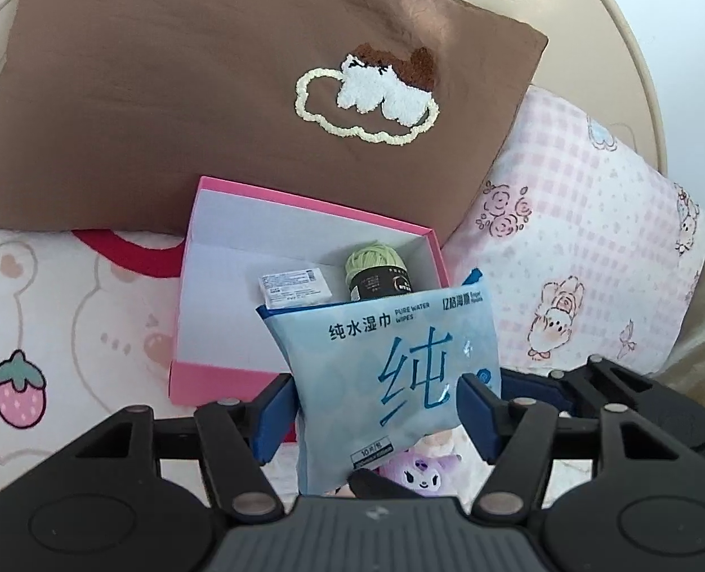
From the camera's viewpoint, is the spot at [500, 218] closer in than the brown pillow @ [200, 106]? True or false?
False

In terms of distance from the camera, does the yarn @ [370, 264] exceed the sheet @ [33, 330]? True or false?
True

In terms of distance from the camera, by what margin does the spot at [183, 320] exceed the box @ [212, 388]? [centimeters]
8.7

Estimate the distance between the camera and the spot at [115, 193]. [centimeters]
39.6

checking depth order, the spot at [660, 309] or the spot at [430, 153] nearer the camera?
spot at [430, 153]

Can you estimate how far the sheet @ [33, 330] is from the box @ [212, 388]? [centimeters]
21.1

